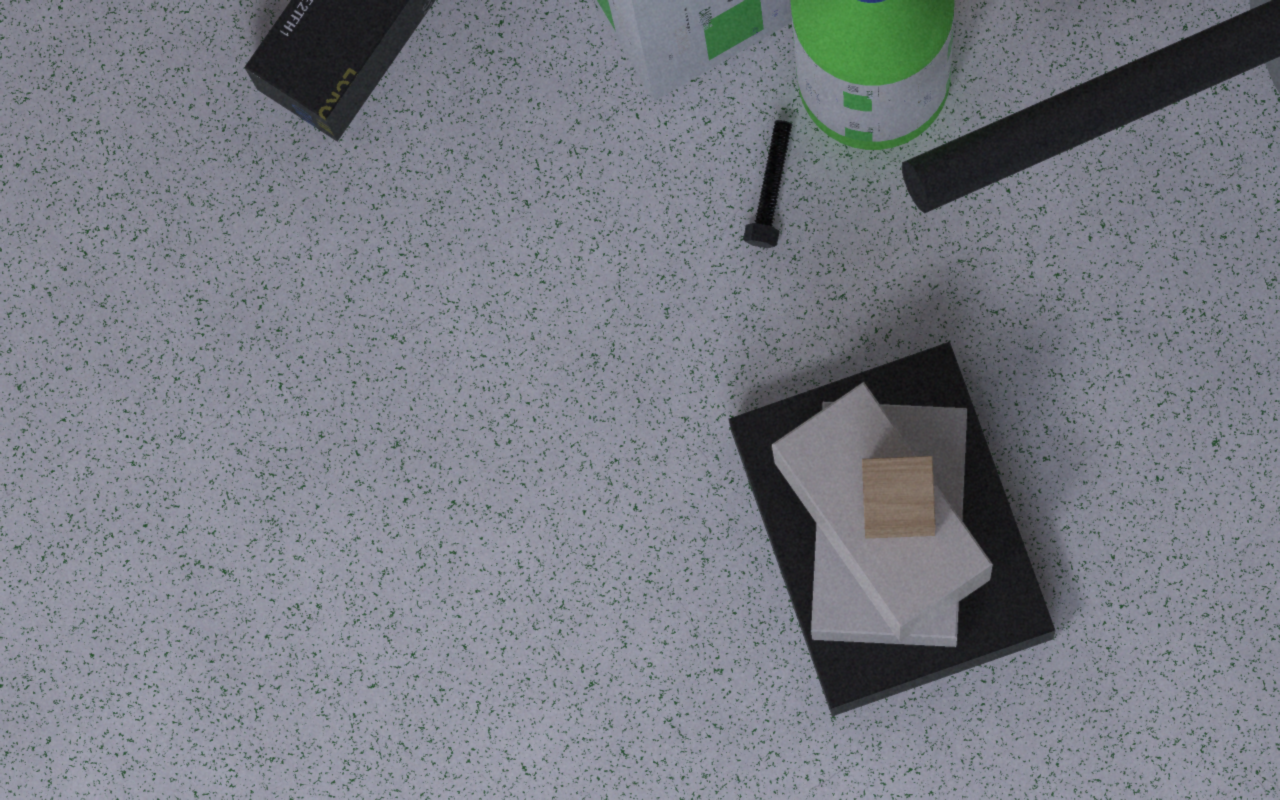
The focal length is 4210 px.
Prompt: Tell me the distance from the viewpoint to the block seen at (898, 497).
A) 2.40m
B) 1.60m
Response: B

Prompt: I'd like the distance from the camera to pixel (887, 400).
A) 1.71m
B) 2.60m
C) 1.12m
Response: A

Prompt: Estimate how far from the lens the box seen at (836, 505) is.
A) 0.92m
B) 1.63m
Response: B

